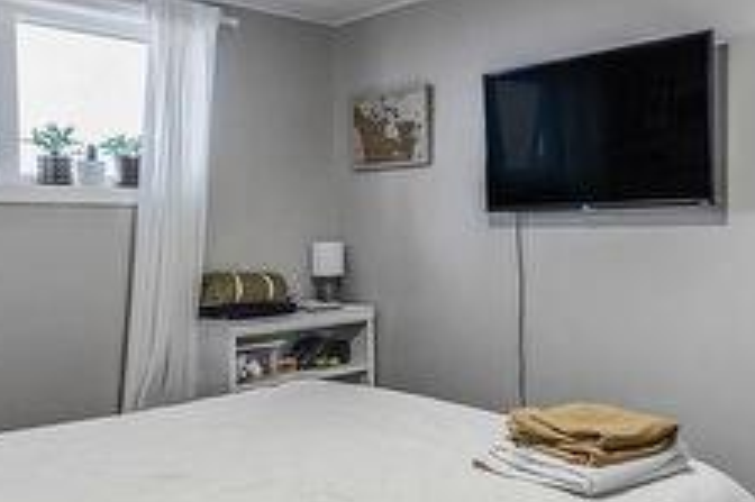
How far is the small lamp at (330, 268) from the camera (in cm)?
425.4
